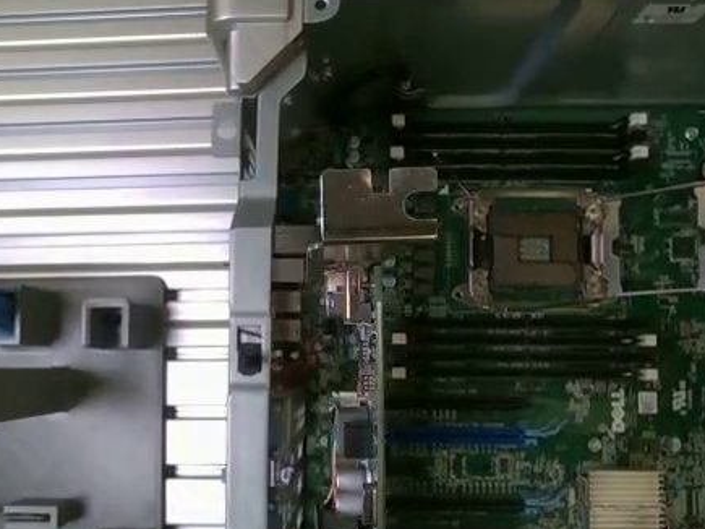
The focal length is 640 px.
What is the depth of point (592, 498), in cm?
38.3
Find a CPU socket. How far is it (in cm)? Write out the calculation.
Location: (540, 240)
Edges: (470, 247), (610, 247)
Size in pixels = 610 - 470 = 140 px
Real size ≈ 8.4 cm
Distance = focal length * real size / size in pixels = 640 * 8.4 / 140 = 38.4 cm
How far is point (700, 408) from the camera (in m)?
0.389
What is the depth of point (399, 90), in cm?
38.7
